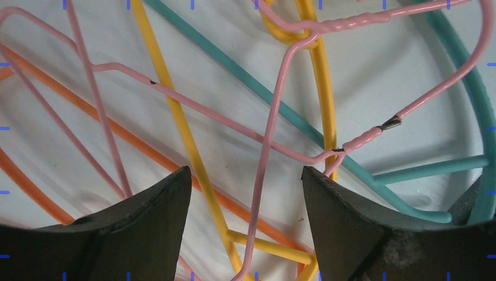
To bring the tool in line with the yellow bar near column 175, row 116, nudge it left.
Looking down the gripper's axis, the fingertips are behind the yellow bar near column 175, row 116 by 4.1 cm.
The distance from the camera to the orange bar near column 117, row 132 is 18.9 cm.
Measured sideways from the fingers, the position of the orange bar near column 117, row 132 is 9.8 cm to the left.
